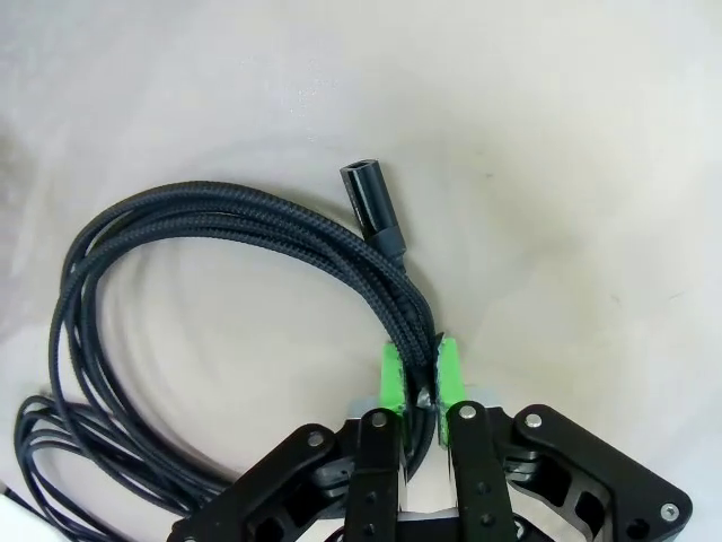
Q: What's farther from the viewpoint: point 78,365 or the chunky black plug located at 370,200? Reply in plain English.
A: I'd go with point 78,365.
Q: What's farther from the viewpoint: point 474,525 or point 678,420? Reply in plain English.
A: I'd go with point 678,420.
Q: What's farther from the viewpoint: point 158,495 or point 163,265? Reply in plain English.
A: I'd go with point 158,495.
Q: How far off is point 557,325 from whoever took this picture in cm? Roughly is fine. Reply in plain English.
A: Roughly 15 centimetres from the viewpoint.
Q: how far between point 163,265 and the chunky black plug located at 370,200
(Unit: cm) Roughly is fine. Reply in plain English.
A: Around 9 centimetres.
